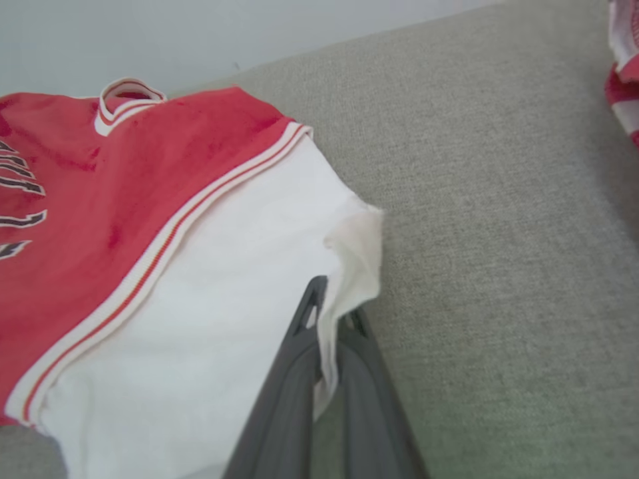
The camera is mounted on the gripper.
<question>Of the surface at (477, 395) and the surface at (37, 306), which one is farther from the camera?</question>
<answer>The surface at (37, 306)</answer>
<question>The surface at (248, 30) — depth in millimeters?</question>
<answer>501 millimeters</answer>
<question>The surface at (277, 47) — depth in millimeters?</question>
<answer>520 millimeters</answer>
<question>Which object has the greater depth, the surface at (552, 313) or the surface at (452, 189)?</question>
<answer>The surface at (452, 189)</answer>
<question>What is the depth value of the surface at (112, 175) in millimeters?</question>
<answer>169 millimeters</answer>
